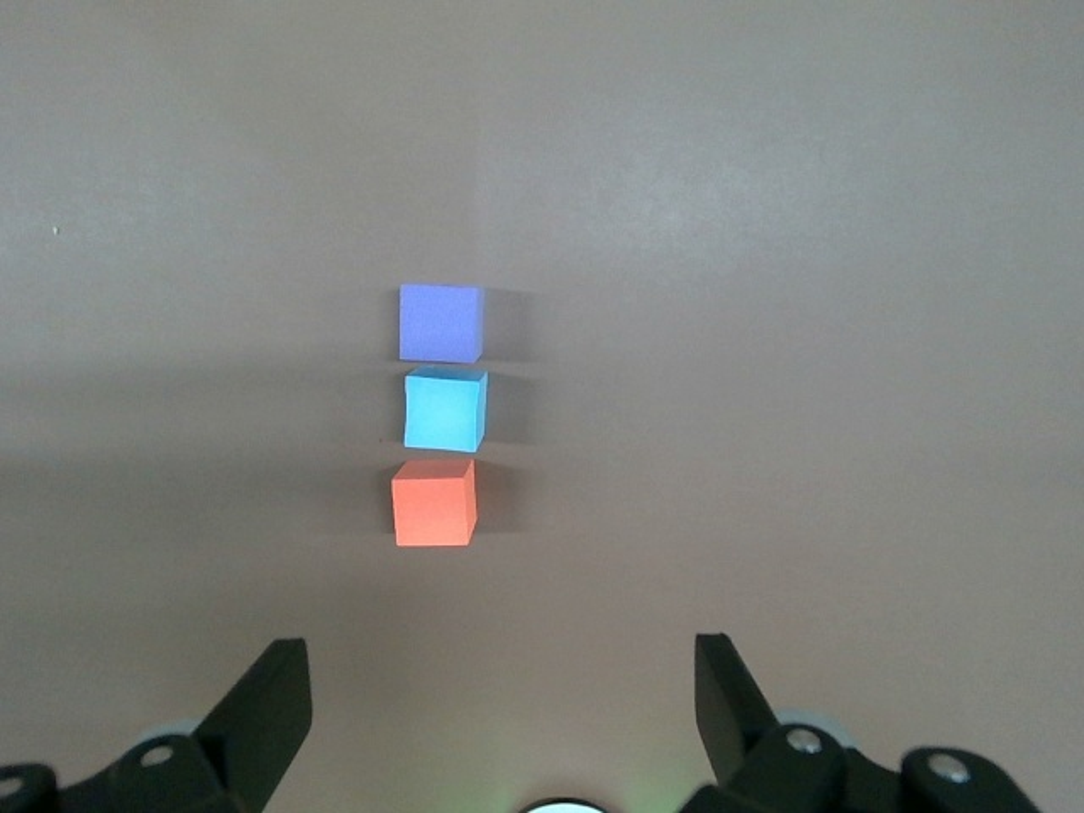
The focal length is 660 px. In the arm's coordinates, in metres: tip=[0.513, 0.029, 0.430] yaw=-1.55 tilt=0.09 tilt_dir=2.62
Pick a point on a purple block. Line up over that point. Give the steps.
Purple block: at (439, 324)
Going straight down, the gripper lands at: (552, 380)
Gap right in the image: about -0.087 m
Gap up in the image: about 0.056 m
Image right, in the arm's axes = (cos(yaw), sin(yaw)) = (cos(-1.55), sin(-1.55)) = (0.021, -1.000)
Image up, in the arm's axes = (-sin(yaw), cos(yaw)) = (1.000, 0.021)
Move = gap right * image right + gap up * image up = -0.087 * (0.021, -1.000) + 0.056 * (1.000, 0.021) = (0.054, 0.088) m
New position = tip + move = (0.513, 0.029) + (0.054, 0.088) = (0.567, 0.117) m
Distance to move = sqrt(0.054^2 + 0.088^2) = 0.103 m
Already lined up (within 0.02 m)? 0.103 >= 0.02, so no
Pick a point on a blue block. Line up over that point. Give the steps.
Blue block: at (447, 409)
Going straight down, the gripper lands at: (552, 380)
Gap right in the image: about -0.084 m
Gap up in the image: about -0.014 m
Image right, in the arm's axes = (cos(yaw), sin(yaw)) = (cos(-1.55), sin(-1.55)) = (0.021, -1.000)
Image up, in the arm's axes = (-sin(yaw), cos(yaw)) = (1.000, 0.021)
Move = gap right * image right + gap up * image up = -0.084 * (0.021, -1.000) + (-0.014) * (1.000, 0.021) = (-0.016, 0.084) m
New position = tip + move = (0.513, 0.029) + (-0.016, 0.084) = (0.497, 0.113) m
Distance to move = sqrt((-0.016)^2 + 0.084^2) = 0.086 m
Already lined up (within 0.02 m)? 0.086 >= 0.02, so no
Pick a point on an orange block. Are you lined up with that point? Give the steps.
Orange block: at (432, 502)
Going straight down, the gripper lands at: (552, 380)
Gap right in the image: about -0.101 m
Gap up in the image: about -0.095 m
Image right, in the arm's axes = (cos(yaw), sin(yaw)) = (cos(-1.55), sin(-1.55)) = (0.021, -1.000)
Image up, in the arm's axes = (-sin(yaw), cos(yaw)) = (1.000, 0.021)
Move = gap right * image right + gap up * image up = -0.101 * (0.021, -1.000) + (-0.095) * (1.000, 0.021) = (-0.097, 0.099) m
New position = tip + move = (0.513, 0.029) + (-0.097, 0.099) = (0.416, 0.128) m
Distance to move = sqrt((-0.097)^2 + 0.099^2) = 0.139 m
Lined up (within 0.02 m)? 0.139 >= 0.02, so no
